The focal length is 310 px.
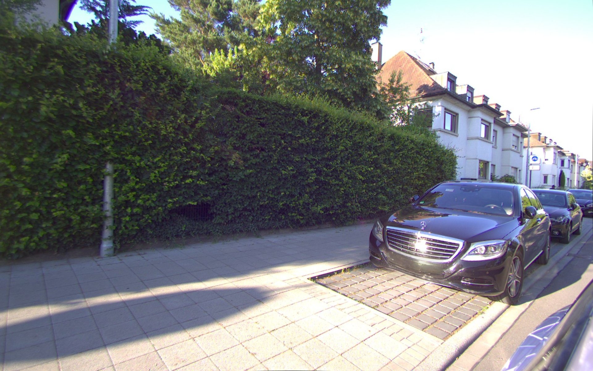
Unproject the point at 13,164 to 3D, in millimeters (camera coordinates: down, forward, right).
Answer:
(-218, 3917, -3564)

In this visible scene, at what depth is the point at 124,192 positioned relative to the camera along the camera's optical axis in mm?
4720

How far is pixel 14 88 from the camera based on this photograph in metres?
3.75

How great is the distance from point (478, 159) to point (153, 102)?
2381 centimetres

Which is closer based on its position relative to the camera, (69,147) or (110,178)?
(69,147)

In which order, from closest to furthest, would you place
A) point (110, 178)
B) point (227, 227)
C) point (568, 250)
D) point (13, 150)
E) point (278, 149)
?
point (13, 150)
point (110, 178)
point (227, 227)
point (278, 149)
point (568, 250)

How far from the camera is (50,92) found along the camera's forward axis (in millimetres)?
4067

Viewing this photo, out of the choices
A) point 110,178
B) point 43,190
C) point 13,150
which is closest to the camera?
point 13,150

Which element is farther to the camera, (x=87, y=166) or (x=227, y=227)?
(x=227, y=227)

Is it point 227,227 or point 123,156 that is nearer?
point 123,156

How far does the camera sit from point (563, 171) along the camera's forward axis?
170ft

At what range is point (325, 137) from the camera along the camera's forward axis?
24.2ft

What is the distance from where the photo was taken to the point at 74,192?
4.40 meters

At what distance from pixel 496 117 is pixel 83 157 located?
30216mm

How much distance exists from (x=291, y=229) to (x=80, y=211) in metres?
4.32

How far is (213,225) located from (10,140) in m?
3.21

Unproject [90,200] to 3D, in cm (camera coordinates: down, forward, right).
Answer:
(27, 456, -300)

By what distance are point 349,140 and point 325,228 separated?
223 centimetres

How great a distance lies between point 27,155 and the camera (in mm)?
4025

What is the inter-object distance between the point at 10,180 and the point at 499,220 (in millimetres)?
6379

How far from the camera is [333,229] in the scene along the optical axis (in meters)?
7.72

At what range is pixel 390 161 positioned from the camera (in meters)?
9.70

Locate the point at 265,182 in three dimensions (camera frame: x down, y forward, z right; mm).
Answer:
(8, 6564, -575)
